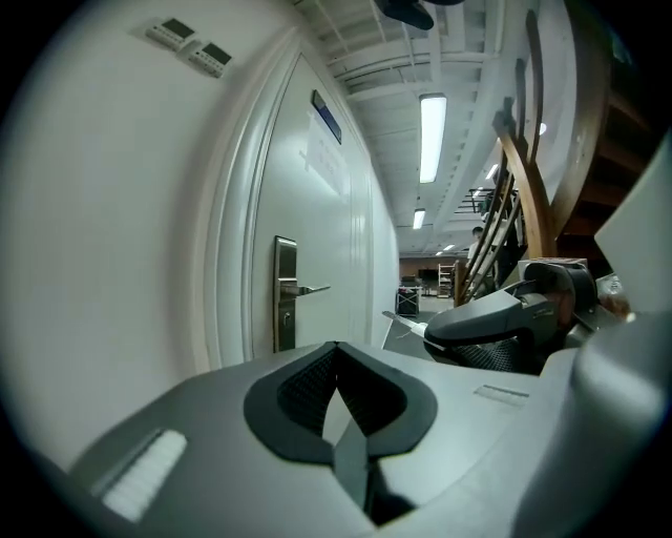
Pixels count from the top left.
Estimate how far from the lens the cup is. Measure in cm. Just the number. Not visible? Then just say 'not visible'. not visible
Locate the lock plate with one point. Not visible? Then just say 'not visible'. 285,294
